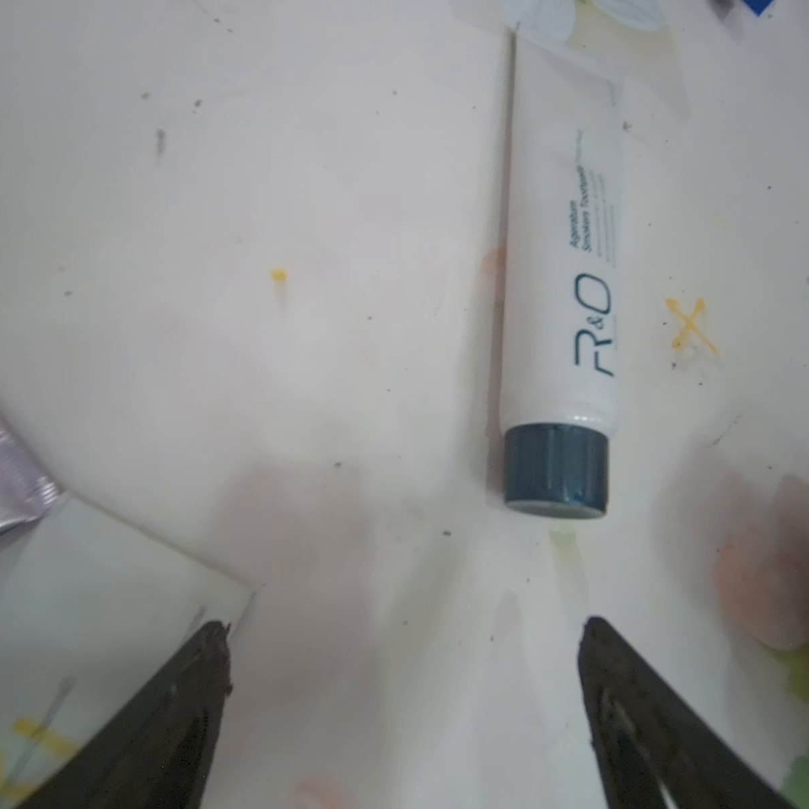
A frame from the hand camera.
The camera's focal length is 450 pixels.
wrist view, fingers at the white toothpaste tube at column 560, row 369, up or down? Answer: up
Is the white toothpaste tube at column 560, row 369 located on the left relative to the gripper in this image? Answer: no
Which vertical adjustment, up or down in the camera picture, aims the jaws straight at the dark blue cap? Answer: up
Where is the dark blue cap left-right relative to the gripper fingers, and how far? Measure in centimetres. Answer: 3.8 centimetres right
